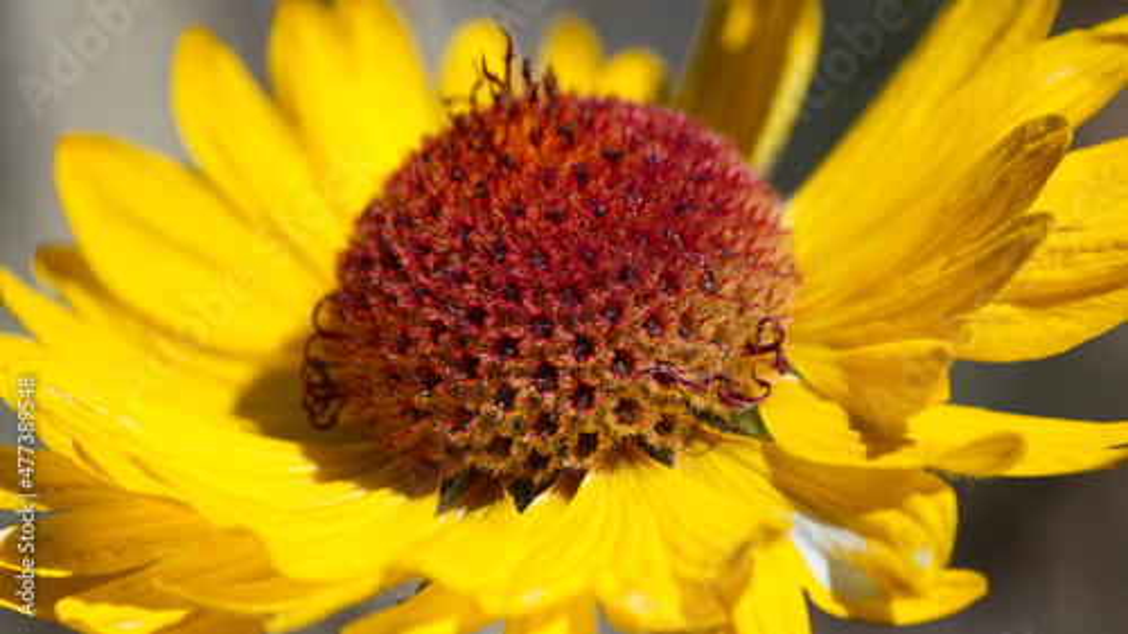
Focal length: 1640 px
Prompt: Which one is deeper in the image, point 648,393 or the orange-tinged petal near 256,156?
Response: the orange-tinged petal near 256,156

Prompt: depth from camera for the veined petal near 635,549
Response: roughly 76 millimeters

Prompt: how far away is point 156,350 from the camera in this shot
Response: roughly 103 millimeters

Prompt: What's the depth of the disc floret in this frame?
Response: roughly 84 millimeters

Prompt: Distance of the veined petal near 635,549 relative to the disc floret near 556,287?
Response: roughly 15 millimeters

